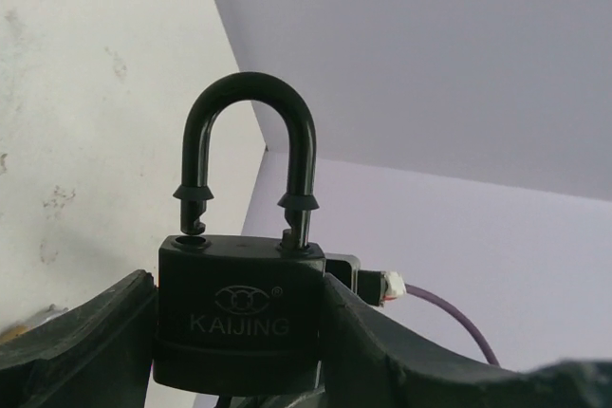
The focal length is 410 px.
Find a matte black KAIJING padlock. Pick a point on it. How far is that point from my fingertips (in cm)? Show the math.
Where the fingertips would meet: at (235, 279), depth ≈ 14.9 cm
Matte black KAIJING padlock: at (235, 343), depth ≈ 12.7 cm
Forward = object depth − fingertip depth = 12.7 − 14.9 = -2.2 cm
Right of the fingertips ≈ 0.1 cm
Down from the fingertips ≈ 1.8 cm
Straight-line distance = √(forward² + right² + down²) = √((-2.2)² + 0.1² + 1.8²) = 2.8 cm
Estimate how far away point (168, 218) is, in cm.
54.9
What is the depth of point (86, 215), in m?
0.392
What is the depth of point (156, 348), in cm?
12.8
